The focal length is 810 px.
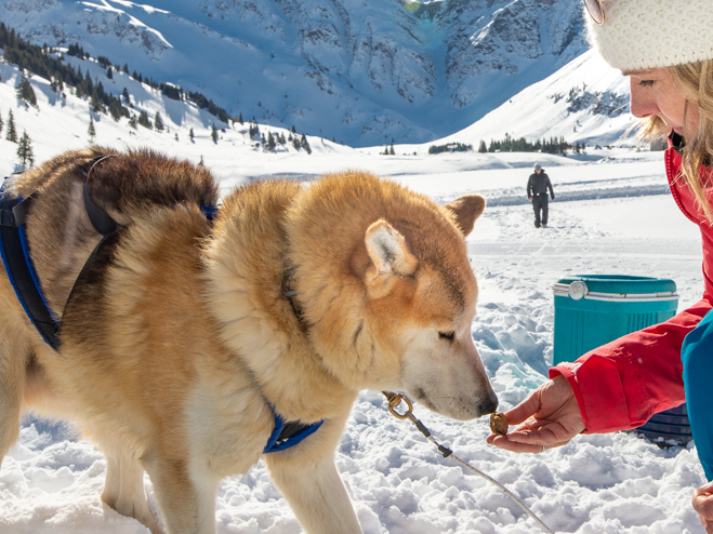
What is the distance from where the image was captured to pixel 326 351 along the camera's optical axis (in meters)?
2.50

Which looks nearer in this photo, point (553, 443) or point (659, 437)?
point (553, 443)

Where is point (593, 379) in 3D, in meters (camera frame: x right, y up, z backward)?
(0.70, -0.33, -2.32)

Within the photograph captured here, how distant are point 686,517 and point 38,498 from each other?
9.03ft

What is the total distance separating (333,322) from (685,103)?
47.0 inches

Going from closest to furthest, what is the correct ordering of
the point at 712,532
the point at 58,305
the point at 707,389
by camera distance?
the point at 712,532
the point at 707,389
the point at 58,305

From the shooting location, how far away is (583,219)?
61.1 ft

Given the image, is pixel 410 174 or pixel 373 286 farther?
pixel 410 174

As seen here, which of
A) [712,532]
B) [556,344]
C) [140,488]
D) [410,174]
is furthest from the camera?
[410,174]

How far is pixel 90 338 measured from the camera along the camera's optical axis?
276 cm

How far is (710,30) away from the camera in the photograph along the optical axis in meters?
1.68

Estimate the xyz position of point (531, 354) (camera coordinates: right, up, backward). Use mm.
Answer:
(1290, -638, -5782)

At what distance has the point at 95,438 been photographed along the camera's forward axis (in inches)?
118

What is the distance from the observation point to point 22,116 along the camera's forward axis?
249 ft

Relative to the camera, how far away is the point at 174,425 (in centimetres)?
253

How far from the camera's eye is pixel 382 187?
8.88 ft

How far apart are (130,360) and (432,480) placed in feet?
5.56

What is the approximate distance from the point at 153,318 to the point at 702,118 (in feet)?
5.70

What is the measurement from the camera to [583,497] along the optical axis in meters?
3.36

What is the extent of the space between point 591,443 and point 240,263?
2.19 meters

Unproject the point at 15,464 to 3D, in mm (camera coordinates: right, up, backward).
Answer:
(-1719, -1017, -4350)

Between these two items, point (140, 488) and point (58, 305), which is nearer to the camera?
point (58, 305)

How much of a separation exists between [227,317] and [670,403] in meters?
1.36
